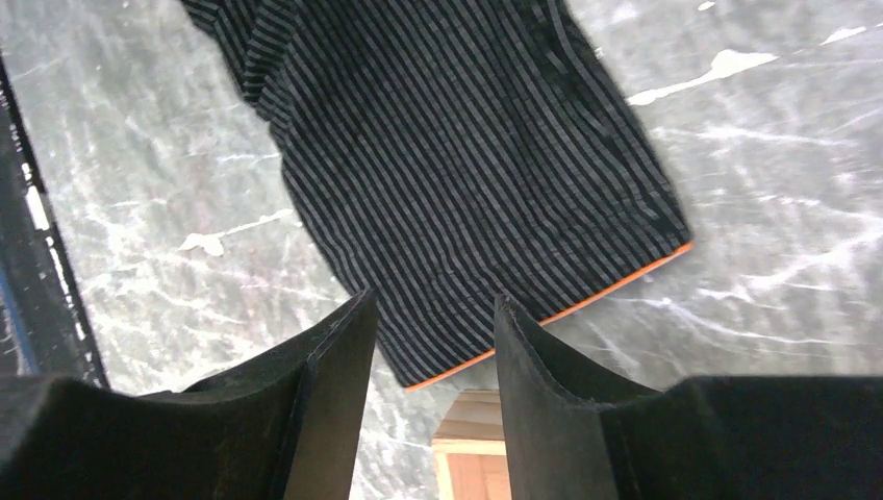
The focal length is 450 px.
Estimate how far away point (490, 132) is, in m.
0.204
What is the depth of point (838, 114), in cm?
17.8
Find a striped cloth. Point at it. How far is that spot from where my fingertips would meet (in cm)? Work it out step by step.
Where the fingertips would meet: pixel (432, 304), depth ~ 14.9 cm
Striped cloth: pixel (479, 188), depth ~ 20.5 cm
Ahead = object depth - fingertip depth = 20.5 - 14.9 = 5.6 cm
Right of the fingertips ~ 1.9 cm
Down from the fingertips ~ -4.6 cm
Straight-line distance = sqrt(ahead**2 + right**2 + down**2) = sqrt(5.6**2 + 1.9**2 + (-4.6)**2) = 7.5 cm
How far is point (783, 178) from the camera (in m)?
0.187
